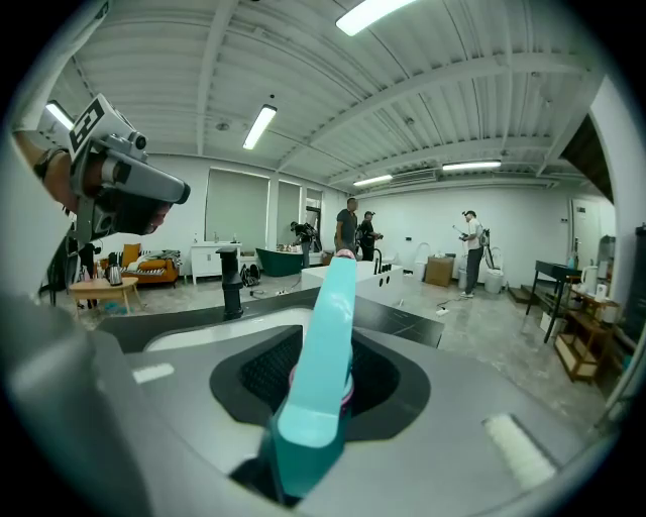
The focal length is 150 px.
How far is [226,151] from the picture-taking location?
2.843 metres

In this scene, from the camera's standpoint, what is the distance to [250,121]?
1992 millimetres

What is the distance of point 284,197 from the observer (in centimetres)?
441.1

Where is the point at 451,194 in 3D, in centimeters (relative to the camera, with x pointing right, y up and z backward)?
(358.4, 167.2, -332.3)

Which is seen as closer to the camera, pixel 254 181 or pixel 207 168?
pixel 207 168

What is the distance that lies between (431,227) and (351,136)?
3.280 metres

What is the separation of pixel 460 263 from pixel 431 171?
8.121 ft

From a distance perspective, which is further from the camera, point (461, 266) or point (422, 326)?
point (461, 266)

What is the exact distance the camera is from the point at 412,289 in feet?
9.670

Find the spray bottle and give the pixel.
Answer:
(325, 344)

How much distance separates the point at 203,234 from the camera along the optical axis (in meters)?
3.091

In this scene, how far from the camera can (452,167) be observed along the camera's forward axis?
229.7 cm

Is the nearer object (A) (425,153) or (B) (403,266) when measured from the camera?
(A) (425,153)

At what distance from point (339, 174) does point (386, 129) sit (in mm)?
2376

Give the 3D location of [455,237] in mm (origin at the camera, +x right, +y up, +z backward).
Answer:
(3610, 456, -3351)

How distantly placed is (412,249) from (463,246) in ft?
4.876

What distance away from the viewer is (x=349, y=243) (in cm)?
294.1

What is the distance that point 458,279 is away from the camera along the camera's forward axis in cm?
301.3
